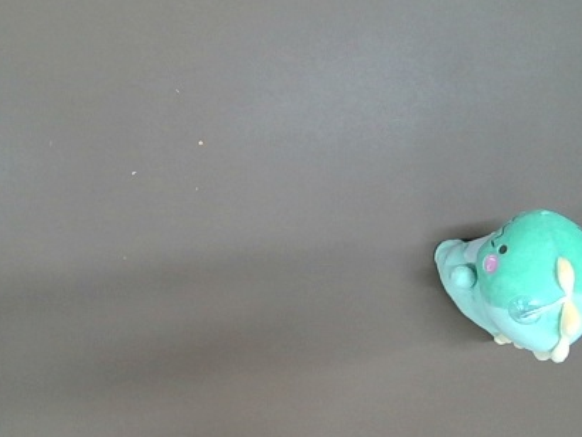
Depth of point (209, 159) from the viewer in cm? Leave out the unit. 61.8
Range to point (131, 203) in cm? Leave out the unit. 62.2
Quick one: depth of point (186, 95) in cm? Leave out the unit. 61.1
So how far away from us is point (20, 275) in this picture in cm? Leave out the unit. 63.0
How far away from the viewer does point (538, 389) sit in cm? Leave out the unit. 64.6
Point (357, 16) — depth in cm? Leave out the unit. 60.4
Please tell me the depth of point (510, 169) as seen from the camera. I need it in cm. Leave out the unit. 62.0
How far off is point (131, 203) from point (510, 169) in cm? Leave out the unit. 42.6
